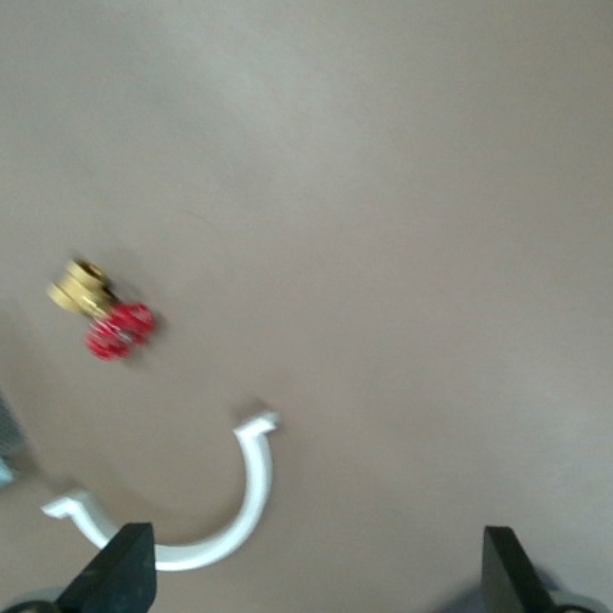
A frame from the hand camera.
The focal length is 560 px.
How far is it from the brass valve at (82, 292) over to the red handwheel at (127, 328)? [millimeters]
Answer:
48
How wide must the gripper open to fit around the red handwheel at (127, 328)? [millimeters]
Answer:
51
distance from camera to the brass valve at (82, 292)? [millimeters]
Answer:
412
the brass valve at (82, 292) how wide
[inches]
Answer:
1.7
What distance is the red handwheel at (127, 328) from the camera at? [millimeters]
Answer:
401
